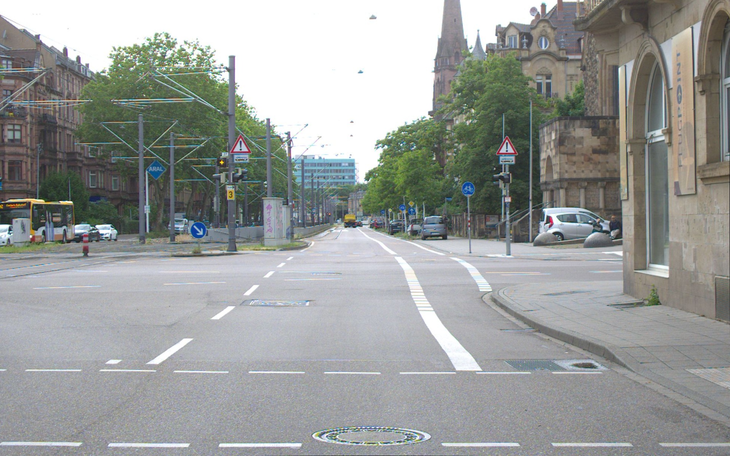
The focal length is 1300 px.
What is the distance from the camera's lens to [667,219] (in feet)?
68.9

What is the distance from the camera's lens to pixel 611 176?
71.9 metres

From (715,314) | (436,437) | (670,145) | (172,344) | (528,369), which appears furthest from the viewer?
(670,145)

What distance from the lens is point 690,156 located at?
706 inches

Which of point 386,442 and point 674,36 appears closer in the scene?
point 386,442

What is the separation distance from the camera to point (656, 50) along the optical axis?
20036 mm

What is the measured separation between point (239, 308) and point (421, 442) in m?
13.1

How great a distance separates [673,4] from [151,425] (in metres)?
11.4

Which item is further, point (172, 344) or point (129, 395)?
point (172, 344)

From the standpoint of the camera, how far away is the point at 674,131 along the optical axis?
18.6 metres

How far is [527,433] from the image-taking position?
8823 mm

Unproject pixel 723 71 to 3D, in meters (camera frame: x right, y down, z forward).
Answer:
(4.60, -1.93, 16.63)

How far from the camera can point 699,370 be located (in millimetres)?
12287

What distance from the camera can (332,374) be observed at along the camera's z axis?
12.3m

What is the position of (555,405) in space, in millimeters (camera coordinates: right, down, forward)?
(1518, 1425, 10274)

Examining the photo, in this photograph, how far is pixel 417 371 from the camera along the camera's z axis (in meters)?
12.5

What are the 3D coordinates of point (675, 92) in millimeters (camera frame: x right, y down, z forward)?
(4732, -1966, 19722)

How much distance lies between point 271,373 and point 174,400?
1.95 metres

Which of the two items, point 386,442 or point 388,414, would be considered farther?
point 388,414

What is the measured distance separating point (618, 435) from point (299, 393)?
118 inches

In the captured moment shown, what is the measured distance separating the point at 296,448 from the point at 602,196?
65.6m

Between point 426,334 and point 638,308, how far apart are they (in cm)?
389

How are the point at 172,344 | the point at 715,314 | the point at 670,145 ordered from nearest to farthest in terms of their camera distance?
the point at 172,344 < the point at 715,314 < the point at 670,145
